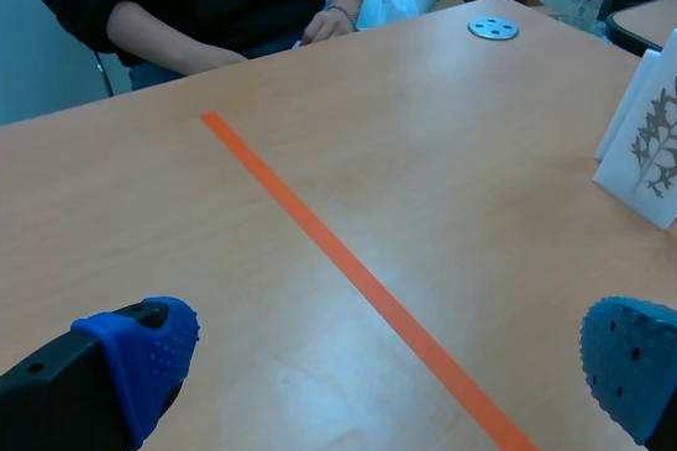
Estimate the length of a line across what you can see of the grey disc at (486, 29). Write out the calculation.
Real span ≈ 7.9 cm
Opposite edges: (468, 29), (518, 29)
Span in the image = 518 - 468 = 50 px
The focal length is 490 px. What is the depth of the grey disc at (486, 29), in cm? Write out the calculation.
Depth = focal length · real span / span in the image = 490 · 7.9 / 50 = 77.4 cm
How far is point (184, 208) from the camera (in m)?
0.457
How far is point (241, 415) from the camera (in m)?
0.328
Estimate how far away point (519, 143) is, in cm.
54.6
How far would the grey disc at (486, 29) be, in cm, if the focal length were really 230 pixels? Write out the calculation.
Depth = focal length · real span / span in the image = 230 · 7.9 / 50 = 36.3 cm
